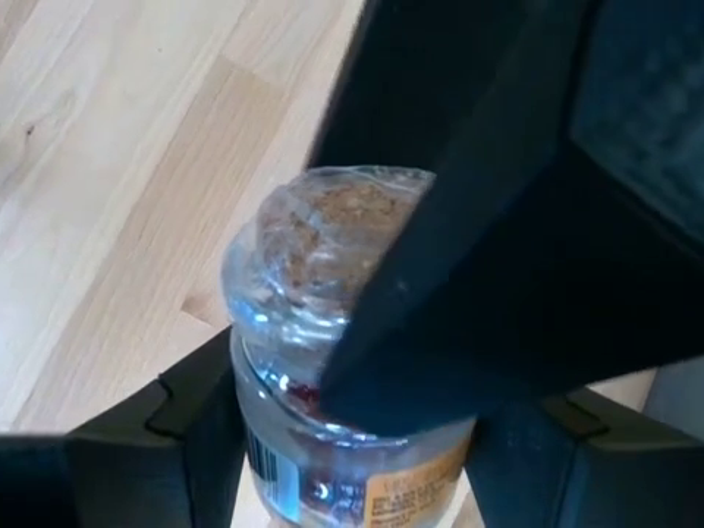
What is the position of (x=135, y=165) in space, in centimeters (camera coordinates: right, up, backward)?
(-11.2, 5.1, -23.7)

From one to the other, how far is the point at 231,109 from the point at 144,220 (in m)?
0.075

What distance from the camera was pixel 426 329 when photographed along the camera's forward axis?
0.049 meters

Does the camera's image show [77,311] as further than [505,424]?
Yes

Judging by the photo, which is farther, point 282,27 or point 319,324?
point 282,27

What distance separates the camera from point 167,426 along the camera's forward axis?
0.059m

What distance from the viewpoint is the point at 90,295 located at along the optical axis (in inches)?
9.10

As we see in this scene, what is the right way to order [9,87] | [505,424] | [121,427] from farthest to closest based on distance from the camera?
[9,87] → [505,424] → [121,427]

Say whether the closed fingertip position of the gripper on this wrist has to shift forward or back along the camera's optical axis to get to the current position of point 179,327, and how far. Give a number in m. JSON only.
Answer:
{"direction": "forward", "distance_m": 0.131}

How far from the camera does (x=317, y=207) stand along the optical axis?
0.072 metres

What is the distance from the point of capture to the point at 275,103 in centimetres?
25.4

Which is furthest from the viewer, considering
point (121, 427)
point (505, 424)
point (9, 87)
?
point (9, 87)

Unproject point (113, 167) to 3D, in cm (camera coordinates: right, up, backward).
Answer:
(-12.3, 5.0, -23.5)

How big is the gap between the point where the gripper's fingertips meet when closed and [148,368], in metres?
0.168

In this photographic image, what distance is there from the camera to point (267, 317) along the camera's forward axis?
0.066 metres

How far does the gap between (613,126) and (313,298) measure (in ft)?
0.140

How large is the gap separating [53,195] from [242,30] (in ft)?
0.434

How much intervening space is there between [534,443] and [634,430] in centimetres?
1.3

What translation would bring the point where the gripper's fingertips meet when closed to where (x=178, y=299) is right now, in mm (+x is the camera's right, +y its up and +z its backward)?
(-90, -1, -131)

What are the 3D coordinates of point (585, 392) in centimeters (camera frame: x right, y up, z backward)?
(3.5, -1.9, -7.5)

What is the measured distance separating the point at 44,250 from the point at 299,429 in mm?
217

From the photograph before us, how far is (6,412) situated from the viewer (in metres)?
0.221

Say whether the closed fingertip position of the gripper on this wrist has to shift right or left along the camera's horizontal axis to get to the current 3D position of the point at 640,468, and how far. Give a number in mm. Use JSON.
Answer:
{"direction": "right", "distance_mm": 31}

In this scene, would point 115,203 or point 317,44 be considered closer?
point 115,203

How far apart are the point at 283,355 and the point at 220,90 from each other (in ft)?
0.715

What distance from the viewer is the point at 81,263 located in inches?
9.07

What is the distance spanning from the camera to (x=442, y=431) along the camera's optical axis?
7.6 cm
